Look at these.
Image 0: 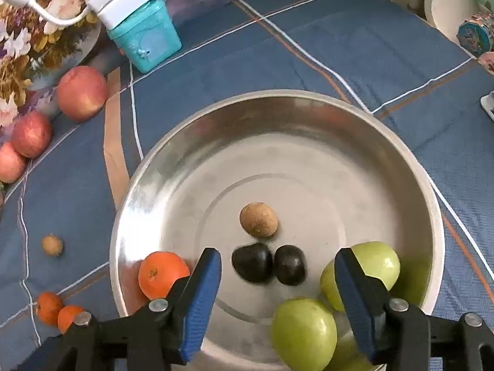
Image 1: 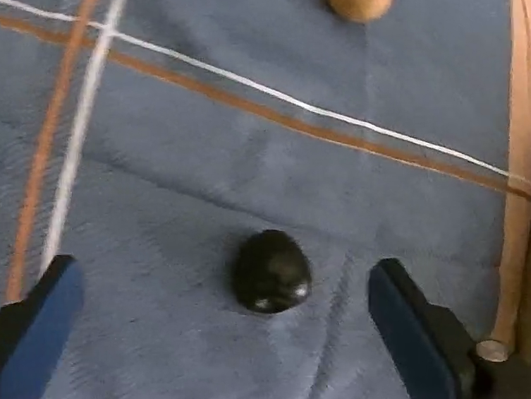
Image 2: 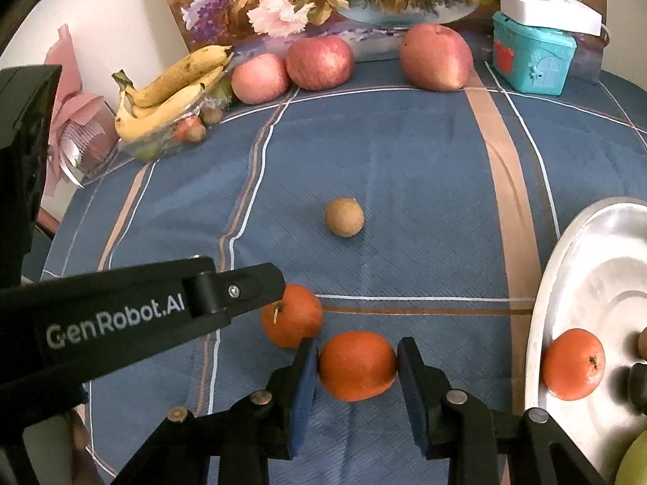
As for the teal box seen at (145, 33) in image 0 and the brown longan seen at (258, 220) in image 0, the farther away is the teal box.
